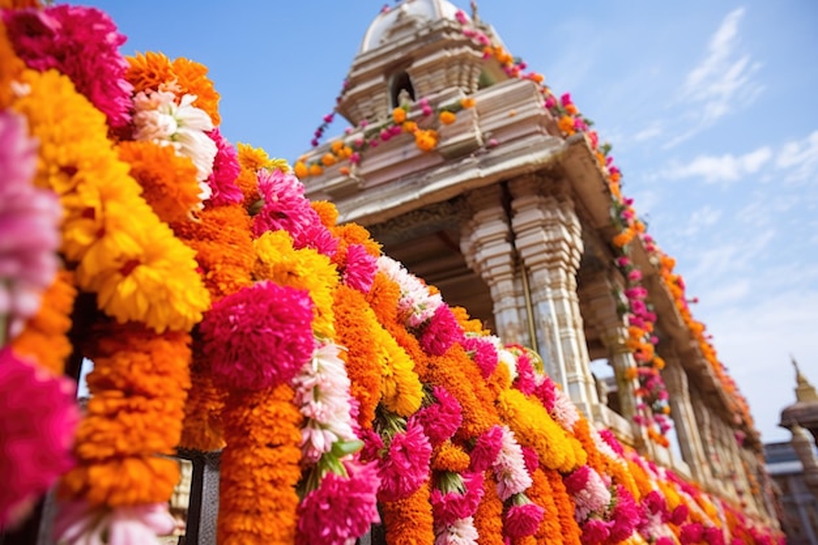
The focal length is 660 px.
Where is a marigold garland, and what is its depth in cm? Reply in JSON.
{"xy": [109, 213], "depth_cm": 46.2}
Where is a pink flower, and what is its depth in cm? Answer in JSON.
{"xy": [259, 336], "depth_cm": 53.3}
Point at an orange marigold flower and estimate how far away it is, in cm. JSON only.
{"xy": [163, 178], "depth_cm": 52.0}
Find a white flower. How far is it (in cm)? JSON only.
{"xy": [177, 130], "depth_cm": 58.5}
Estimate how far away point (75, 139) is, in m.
0.466
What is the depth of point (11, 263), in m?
0.371
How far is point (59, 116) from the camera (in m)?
0.464
